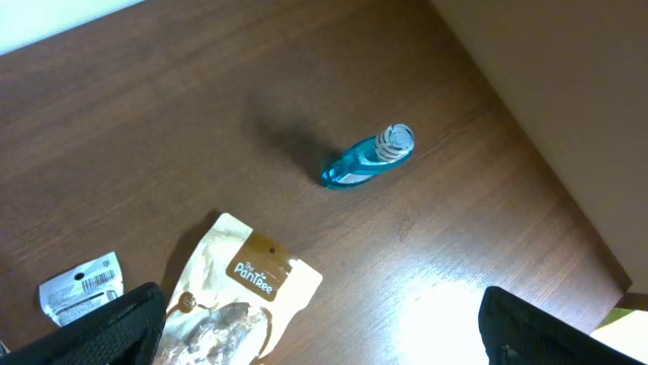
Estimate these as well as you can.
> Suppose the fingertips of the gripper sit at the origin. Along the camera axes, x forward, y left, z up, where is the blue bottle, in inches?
9.2, -2.4, 2.6
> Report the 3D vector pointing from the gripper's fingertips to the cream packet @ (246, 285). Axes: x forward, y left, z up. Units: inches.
11.5, 3.5, -3.4
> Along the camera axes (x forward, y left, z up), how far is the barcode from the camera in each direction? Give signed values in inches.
14.8, 9.7, -4.3
